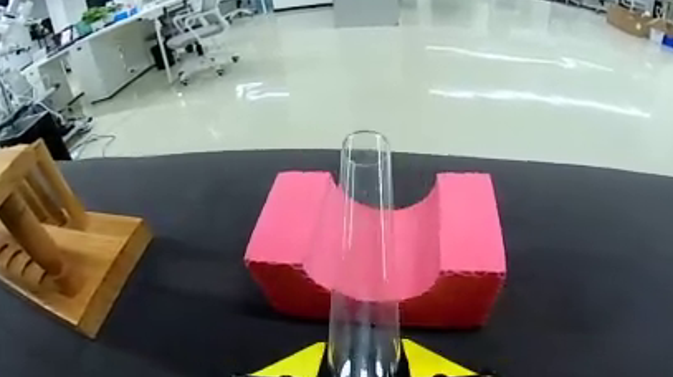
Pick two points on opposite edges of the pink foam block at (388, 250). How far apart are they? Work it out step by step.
Actual span ≈ 7.8 cm
Edge pixels: (248, 249), (503, 251)
Span in the image = √((503 - 248)² + (251 - 249)²) = 255 px
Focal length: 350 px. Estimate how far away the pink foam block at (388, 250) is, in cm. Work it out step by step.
Depth = focal length · actual span / span in the image = 350 · 7.8 / 255 = 10.7 cm
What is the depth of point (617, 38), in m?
3.343
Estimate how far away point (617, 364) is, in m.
0.103
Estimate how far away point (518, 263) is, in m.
0.142
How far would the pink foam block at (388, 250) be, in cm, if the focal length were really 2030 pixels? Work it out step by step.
Depth = focal length · actual span / span in the image = 2030 · 7.8 / 255 = 62.1 cm
